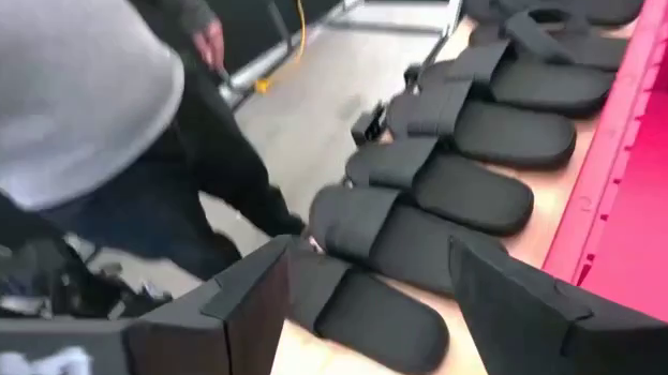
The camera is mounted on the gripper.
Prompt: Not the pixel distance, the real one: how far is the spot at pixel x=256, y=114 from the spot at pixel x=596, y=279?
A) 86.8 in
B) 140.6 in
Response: A

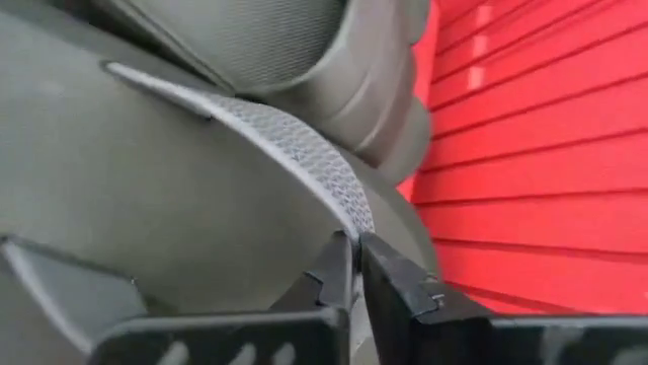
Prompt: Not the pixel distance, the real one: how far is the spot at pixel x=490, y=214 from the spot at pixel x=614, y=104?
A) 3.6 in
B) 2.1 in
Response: A

